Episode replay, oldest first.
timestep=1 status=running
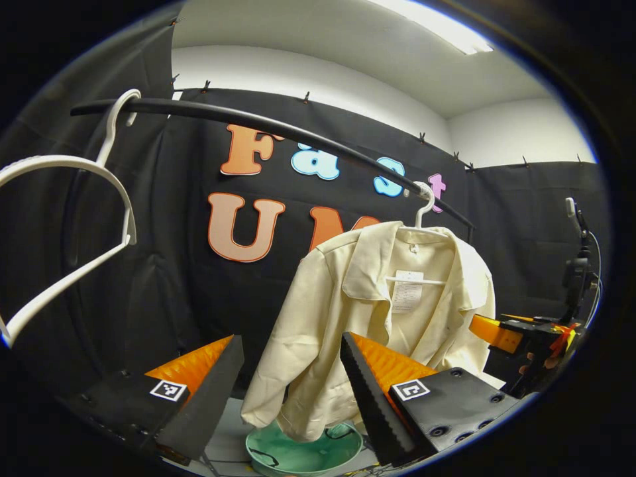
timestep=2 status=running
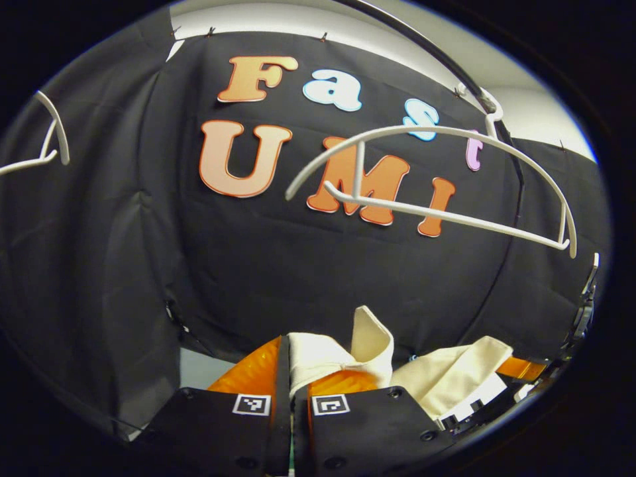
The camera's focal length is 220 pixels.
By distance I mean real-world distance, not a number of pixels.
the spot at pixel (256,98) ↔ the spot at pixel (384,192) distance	23.8 inches
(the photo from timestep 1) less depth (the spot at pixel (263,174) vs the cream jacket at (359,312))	the cream jacket at (359,312)
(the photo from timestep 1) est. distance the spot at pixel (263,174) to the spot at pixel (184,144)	17.5 inches
